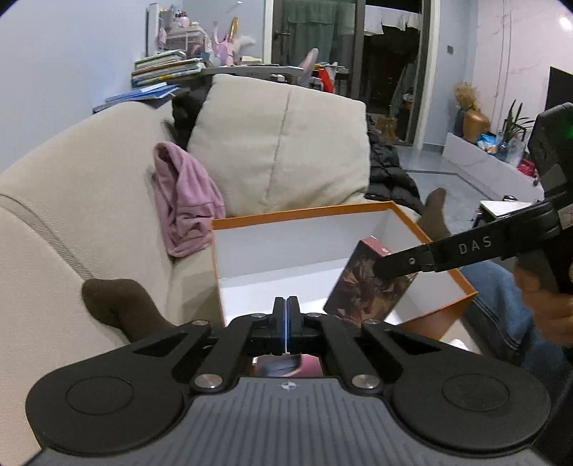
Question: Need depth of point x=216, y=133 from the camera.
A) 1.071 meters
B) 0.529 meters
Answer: B) 0.529 meters

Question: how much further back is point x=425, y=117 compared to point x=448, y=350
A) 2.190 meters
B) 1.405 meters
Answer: A) 2.190 meters

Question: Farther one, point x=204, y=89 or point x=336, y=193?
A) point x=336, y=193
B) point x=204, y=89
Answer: B) point x=204, y=89

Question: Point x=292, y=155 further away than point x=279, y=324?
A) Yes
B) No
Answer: A) Yes

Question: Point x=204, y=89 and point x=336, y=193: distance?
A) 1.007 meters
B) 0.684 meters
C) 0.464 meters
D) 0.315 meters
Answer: C) 0.464 meters

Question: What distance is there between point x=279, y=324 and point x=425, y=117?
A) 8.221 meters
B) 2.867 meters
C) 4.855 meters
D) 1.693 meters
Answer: B) 2.867 meters

